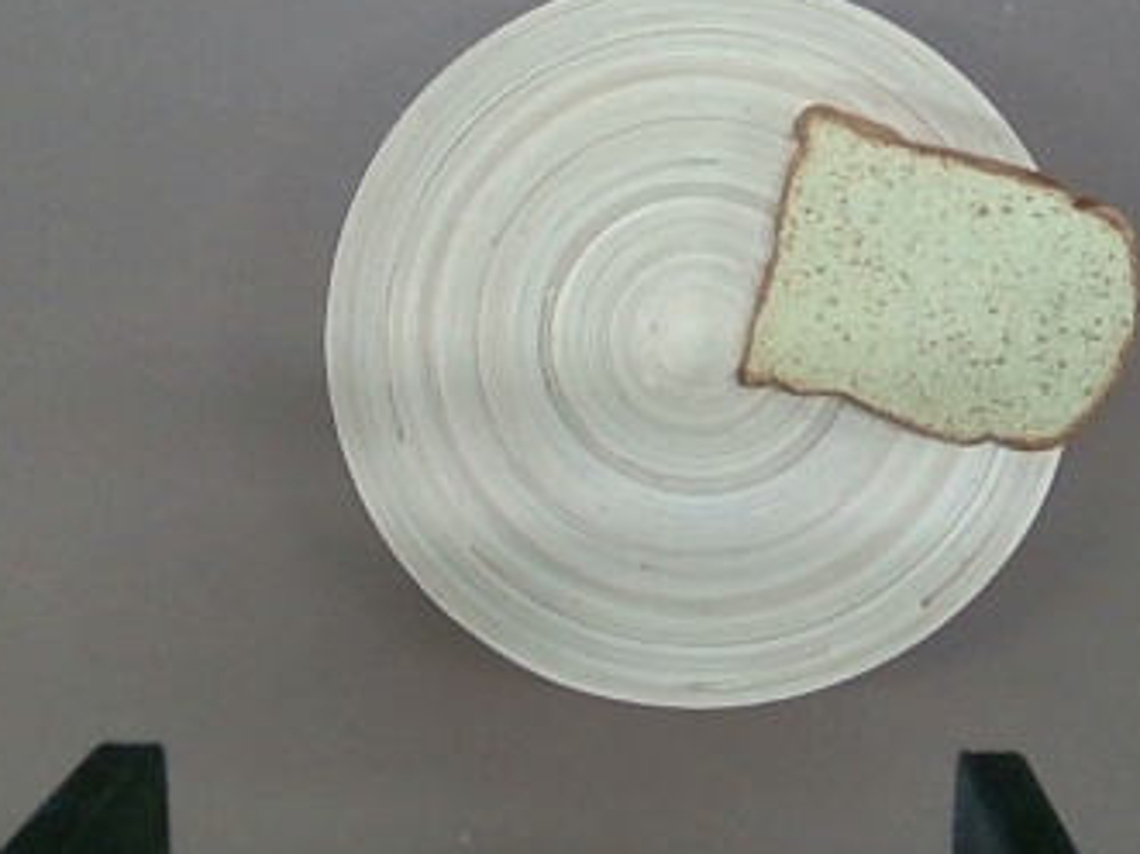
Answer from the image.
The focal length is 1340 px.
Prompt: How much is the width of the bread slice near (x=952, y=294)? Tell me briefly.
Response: Around 13.8 cm, I'd say.

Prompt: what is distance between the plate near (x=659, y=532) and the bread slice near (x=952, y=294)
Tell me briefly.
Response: Around 15.9 cm.

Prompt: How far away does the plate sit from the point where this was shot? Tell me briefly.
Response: 56.5 cm, roughly.

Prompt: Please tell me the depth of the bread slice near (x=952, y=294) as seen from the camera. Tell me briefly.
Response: Close to 51.5 cm.

